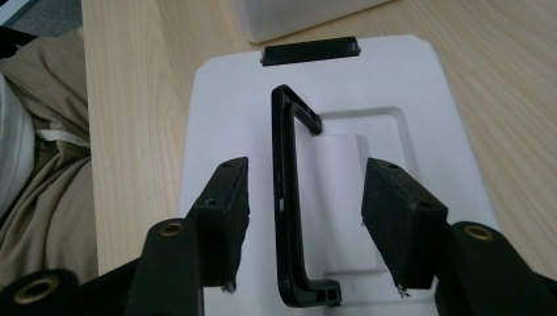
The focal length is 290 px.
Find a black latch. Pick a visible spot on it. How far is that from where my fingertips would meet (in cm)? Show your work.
Where the fingertips would meet: pixel (300, 174), depth ≈ 11.2 cm
Black latch: pixel (309, 50), depth ≈ 20.3 cm
Forward = object depth − fingertip depth = 20.3 − 11.2 = 9.1 cm
Right of the fingertips ≈ 1.3 cm
Down from the fingertips ≈ -8.3 cm
Total distance = √(forward² + right² + down²) = √(9.1² + 1.3² + (-8.3)²) = 12.4 cm
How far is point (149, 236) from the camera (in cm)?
6.6
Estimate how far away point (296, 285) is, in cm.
11.1
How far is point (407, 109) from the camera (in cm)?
17.7
